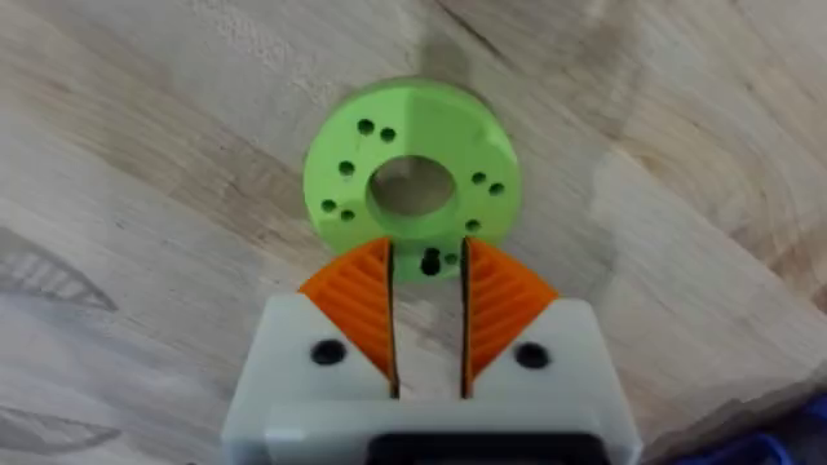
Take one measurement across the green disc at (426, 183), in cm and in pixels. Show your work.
Actual span ≈ 8.2 cm
Endpoints: (318, 133), (511, 223)
Span in the image = √((511 - 318)² + (223 - 133)²) = 213 px
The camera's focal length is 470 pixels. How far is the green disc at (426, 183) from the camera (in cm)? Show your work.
Depth = focal length × actual span / span in the image = 470 × 8.2 / 213 = 18.1 cm
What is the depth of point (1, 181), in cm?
21.2
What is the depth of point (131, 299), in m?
0.246
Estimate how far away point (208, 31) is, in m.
0.179
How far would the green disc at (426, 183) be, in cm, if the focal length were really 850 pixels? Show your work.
Depth = focal length × actual span / span in the image = 850 × 8.2 / 213 = 32.7 cm
